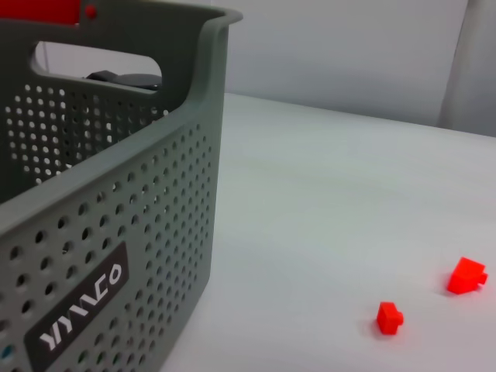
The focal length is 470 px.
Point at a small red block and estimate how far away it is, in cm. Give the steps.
Location: (390, 318)
Edge pixels: (376, 318), (403, 318)
Size in the image = 403 − 376 = 27 px
True size ≈ 1.9 cm
Distance from the camera = focal length × true size / size in the image = 470 × 1.9 / 27 = 33.1 cm
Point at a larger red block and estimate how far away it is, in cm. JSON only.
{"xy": [466, 277], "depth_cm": 36.4}
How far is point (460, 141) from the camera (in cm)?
68.5
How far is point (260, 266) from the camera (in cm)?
38.3
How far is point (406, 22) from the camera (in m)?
0.729
